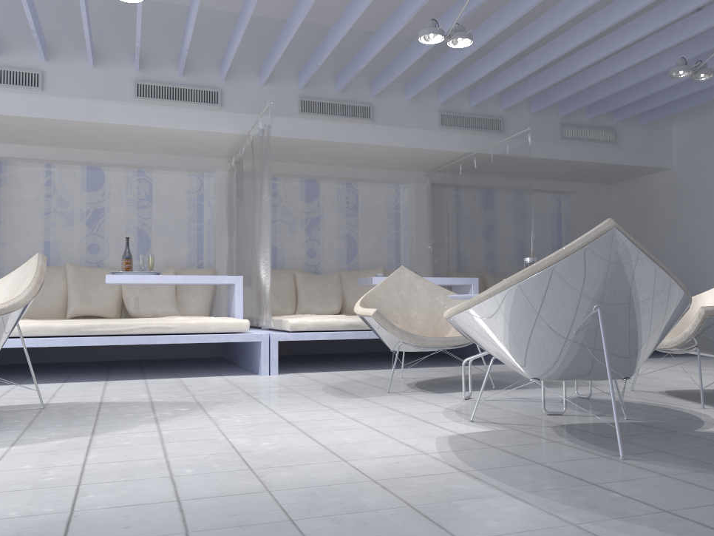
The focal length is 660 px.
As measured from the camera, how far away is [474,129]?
648 cm

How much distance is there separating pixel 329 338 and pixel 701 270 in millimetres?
4433

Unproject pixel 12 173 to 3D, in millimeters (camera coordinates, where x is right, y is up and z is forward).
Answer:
(-3252, 892, 6192)

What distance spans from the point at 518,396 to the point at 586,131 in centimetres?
436

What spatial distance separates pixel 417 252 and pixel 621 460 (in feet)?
17.6

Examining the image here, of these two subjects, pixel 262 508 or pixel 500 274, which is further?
pixel 500 274

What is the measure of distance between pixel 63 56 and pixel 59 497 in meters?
4.56

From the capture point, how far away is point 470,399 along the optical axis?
3.37 m

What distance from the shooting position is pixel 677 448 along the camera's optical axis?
218 centimetres

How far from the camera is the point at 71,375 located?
477cm

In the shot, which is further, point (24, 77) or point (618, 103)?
point (618, 103)

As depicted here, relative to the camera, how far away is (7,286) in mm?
3184

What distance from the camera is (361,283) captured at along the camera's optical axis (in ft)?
20.0

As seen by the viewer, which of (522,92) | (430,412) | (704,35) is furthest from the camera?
(522,92)

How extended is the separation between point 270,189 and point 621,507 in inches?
147

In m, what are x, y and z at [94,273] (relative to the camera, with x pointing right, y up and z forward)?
(-2.45, -0.05, 6.13)

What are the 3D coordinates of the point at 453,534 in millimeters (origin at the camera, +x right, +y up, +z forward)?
(202, -558, 1367)

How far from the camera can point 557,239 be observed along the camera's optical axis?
8.19 m

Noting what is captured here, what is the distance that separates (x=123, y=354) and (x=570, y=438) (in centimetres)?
489

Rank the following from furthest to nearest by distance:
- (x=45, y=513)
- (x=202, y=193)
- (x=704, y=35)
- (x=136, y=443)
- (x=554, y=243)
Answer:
(x=554, y=243) → (x=202, y=193) → (x=704, y=35) → (x=136, y=443) → (x=45, y=513)

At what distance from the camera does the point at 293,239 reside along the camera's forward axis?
278 inches

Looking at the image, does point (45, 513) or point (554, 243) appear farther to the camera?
point (554, 243)

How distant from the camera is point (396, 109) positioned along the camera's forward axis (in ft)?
20.5
